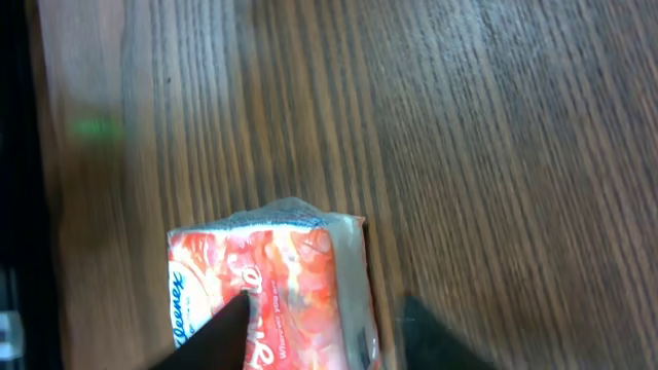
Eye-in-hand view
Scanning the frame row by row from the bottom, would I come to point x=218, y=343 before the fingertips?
yes
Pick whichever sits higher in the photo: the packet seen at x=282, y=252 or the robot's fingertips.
the packet seen at x=282, y=252
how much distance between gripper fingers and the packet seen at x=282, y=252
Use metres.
0.020
